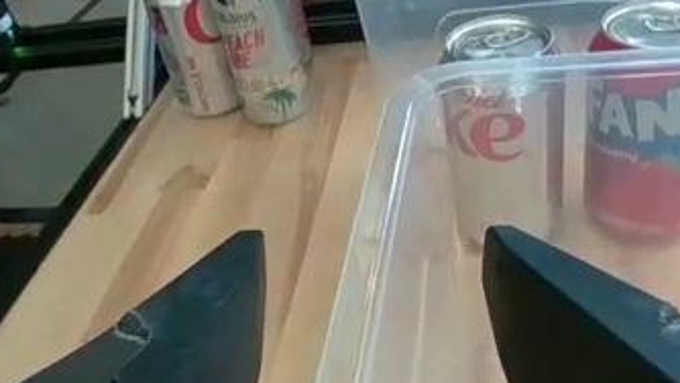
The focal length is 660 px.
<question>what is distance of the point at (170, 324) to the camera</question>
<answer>Roughly 7.4 centimeters.</answer>
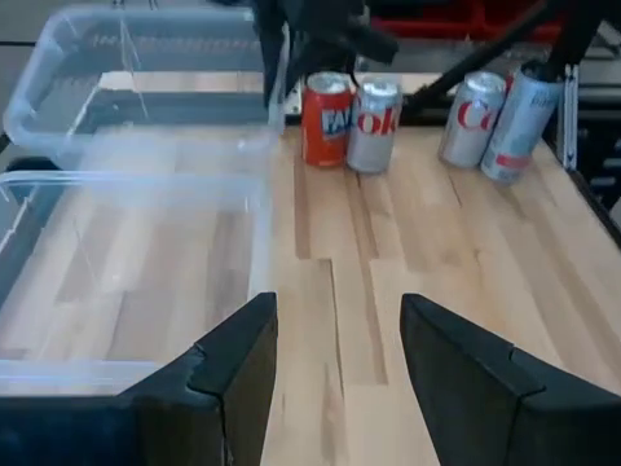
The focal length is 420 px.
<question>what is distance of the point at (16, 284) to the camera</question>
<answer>Roughly 45.9 centimeters.</answer>
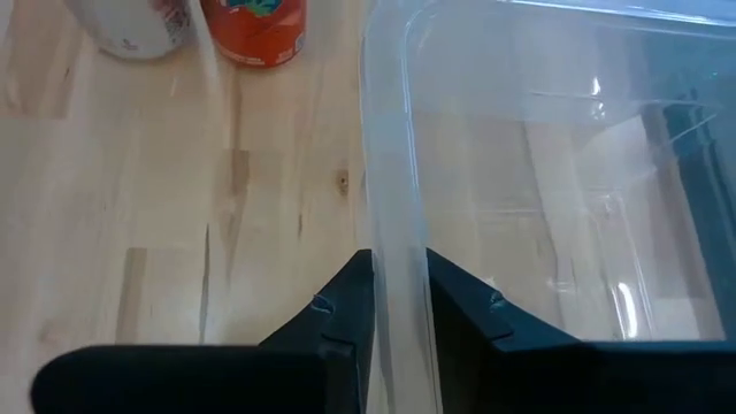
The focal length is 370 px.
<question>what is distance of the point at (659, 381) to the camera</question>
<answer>Roughly 3.6 centimeters.</answer>
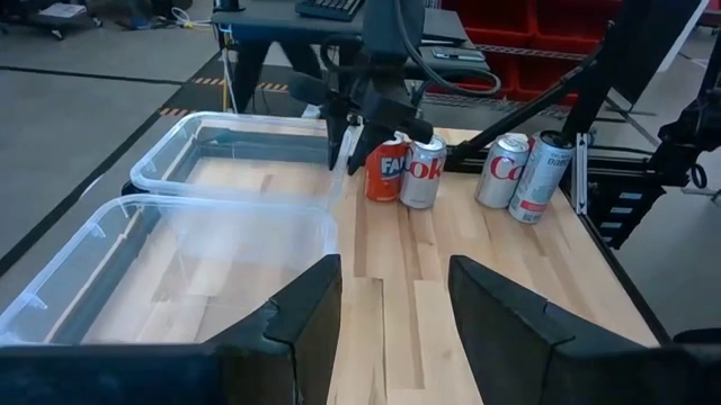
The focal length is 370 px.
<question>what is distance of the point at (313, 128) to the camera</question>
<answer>Roughly 69.7 centimeters.</answer>
